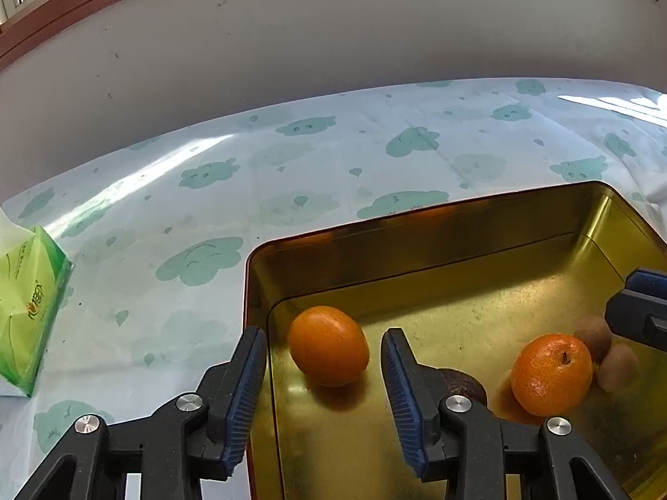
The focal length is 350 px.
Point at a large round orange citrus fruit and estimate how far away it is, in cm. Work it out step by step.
Location: (327, 346)
Edge pixels: (293, 358), (363, 333)
Size in the image = sqrt((363 - 293)^2 + (358 - 333)^2) = 74 px
True size: about 3.4 cm
Depth = focal length * true size / size in the image = 350 * 3.4 / 74 = 16.1 cm
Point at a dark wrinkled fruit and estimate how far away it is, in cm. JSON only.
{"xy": [470, 385], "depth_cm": 13.5}
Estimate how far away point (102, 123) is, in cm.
51.4
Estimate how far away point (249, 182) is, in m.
0.31
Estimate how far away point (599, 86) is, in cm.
43.0
